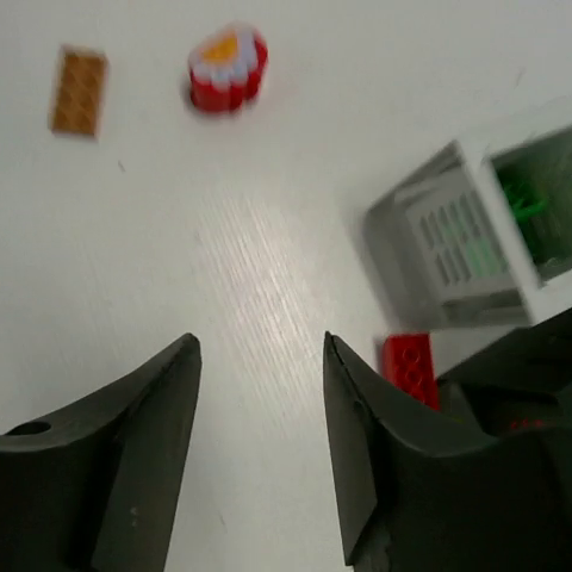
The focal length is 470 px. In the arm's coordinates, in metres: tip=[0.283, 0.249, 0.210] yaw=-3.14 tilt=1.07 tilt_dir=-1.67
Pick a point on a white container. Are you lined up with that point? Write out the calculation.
White container: pixel (487, 259)
Spot straight below the gripper: (221, 360)
Offset right in the image ≈ 0.148 m
Offset up in the image ≈ 0.059 m
Image right, in the arm's axes = (cos(yaw), sin(yaw)) = (cos(-3.14), sin(-3.14)) = (-1.000, -0.002)
Image up, in the arm's axes = (-sin(yaw), cos(yaw)) = (0.002, -1.000)
Move = offset right · image right + offset up · image up = 0.148 · (-1.000, -0.002) + 0.059 · (0.002, -1.000) = (-0.148, -0.059) m
Target = tip + move = (0.283, 0.249) + (-0.148, -0.059) = (0.135, 0.190) m
Distance to move = √((-0.148)² + (-0.059)²) = 0.159 m
Lined up (within 0.02 m)? 0.159 ≥ 0.02, so no
